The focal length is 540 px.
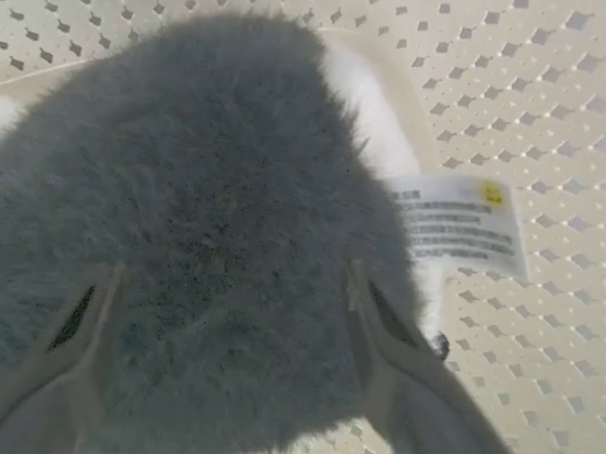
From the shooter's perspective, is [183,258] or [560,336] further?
[560,336]

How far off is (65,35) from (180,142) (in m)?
0.113

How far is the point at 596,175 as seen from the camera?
18.7 centimetres

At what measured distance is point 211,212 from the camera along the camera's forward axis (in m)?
0.135

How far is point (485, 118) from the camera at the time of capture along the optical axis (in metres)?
0.226

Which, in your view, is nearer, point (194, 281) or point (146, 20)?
point (194, 281)

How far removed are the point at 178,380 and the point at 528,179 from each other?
154 millimetres

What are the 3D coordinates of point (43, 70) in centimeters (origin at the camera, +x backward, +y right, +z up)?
(-23.0, -11.5, 6.9)

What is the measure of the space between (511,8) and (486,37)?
0.017m

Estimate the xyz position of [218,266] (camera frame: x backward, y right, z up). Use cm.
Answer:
(-13.5, -2.2, -1.0)

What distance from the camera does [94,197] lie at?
13.1cm

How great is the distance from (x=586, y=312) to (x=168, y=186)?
153mm

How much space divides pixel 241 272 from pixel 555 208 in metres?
0.130

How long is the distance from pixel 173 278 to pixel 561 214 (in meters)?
0.145

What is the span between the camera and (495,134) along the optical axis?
224 mm

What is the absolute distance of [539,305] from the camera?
0.220 metres

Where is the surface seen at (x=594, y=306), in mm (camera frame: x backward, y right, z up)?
(-195, 100, -28)

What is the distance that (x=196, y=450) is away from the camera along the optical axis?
136 mm

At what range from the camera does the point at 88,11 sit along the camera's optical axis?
198 millimetres

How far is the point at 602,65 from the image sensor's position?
174mm
